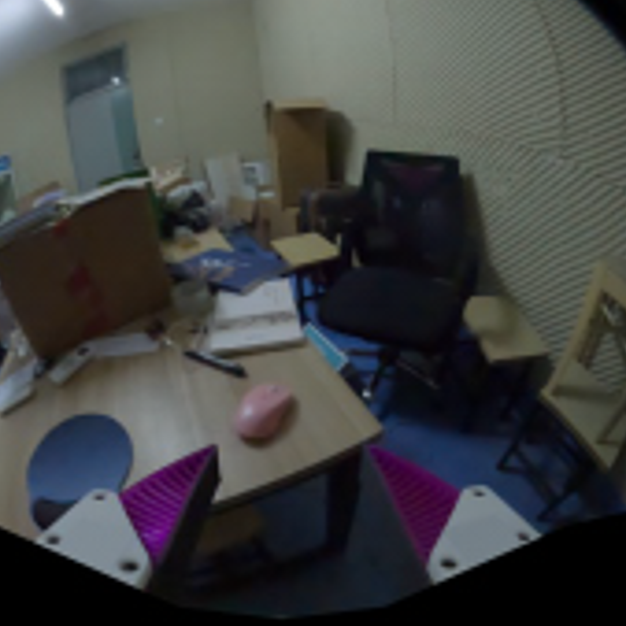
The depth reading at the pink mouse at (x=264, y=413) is 16.8in.
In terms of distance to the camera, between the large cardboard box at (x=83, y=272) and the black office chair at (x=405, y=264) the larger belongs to the black office chair.
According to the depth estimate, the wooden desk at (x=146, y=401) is 19.3in from the camera.
